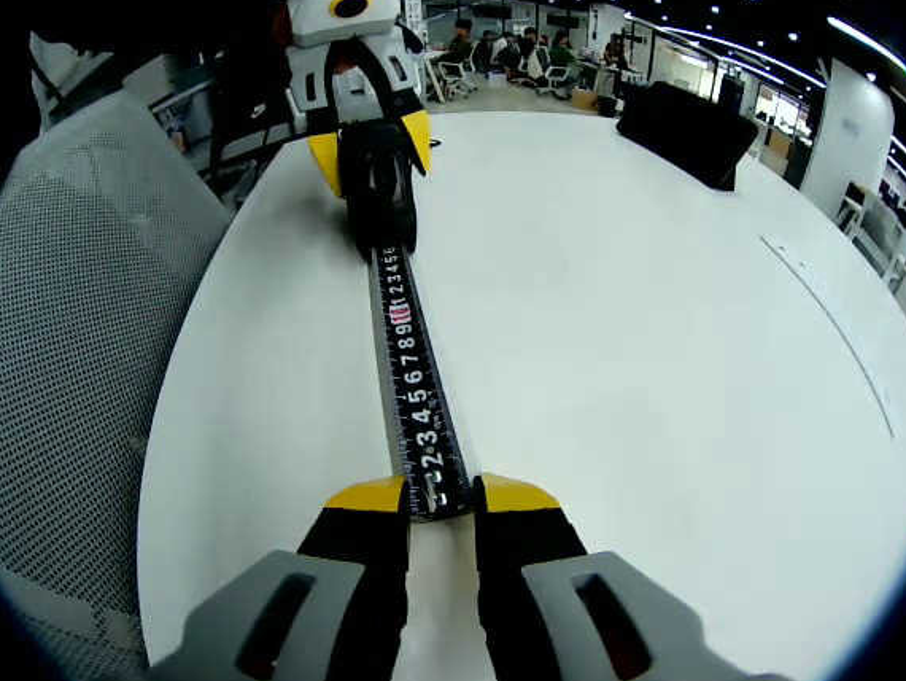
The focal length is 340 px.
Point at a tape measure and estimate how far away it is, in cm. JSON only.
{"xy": [431, 468], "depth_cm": 11.5}
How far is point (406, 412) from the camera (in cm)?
13.4
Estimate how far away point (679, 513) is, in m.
0.100
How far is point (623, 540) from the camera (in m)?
0.099
